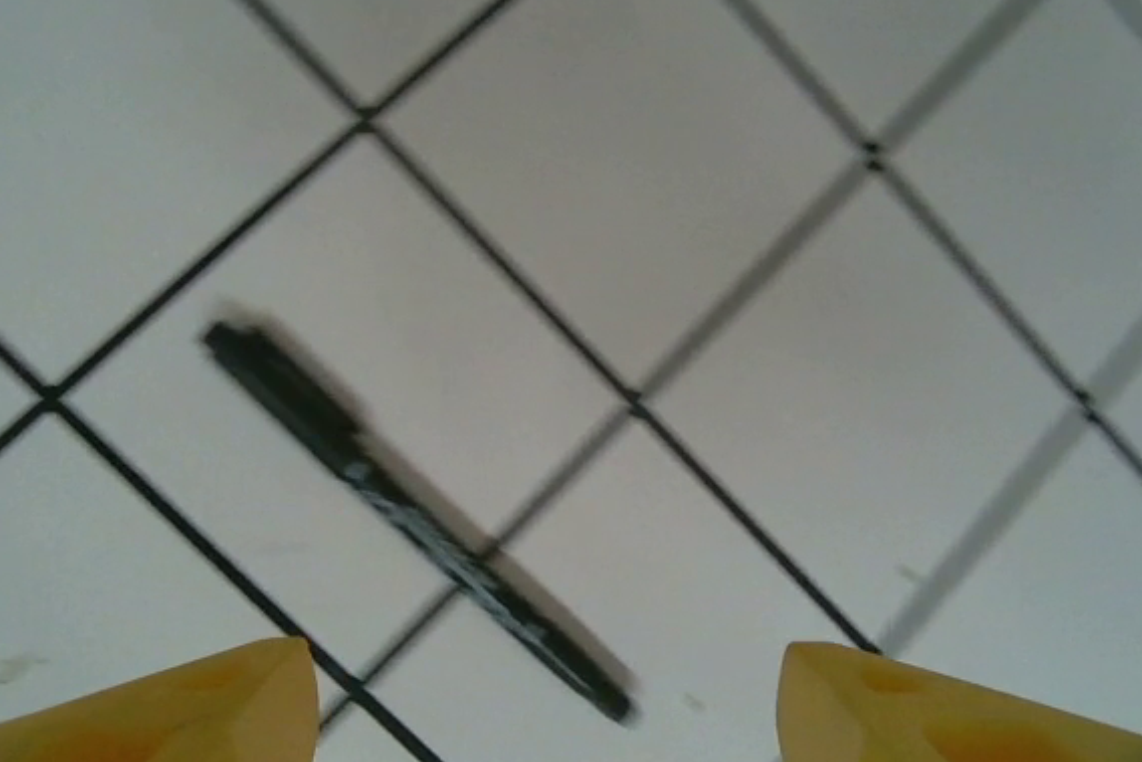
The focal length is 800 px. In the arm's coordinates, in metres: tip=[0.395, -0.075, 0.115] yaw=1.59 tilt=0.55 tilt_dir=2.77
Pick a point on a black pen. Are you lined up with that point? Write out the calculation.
Black pen: pixel (292, 397)
Going straight down, the gripper lands at: (444, 547)
Gap right in the picture: about -0.037 m
Gap up in the picture: about 0.038 m
Picture right, in the arm's axes = (cos(yaw), sin(yaw)) = (cos(1.59), sin(1.59)) = (-0.019, 1.000)
Picture up, in the arm's axes = (-sin(yaw), cos(yaw)) = (-1.000, -0.019)
Move = gap right * picture right + gap up * picture up = -0.037 * (-0.019, 1.000) + 0.038 * (-1.000, -0.019) = (-0.037, -0.038) m
Target = tip + move = (0.395, -0.075) + (-0.037, -0.038) = (0.358, -0.113) m
Length of the move = sqrt((-0.037)^2 + (-0.038)^2) = 0.053 m
Lined up (within 0.02 m)? 0.053 >= 0.02, so no
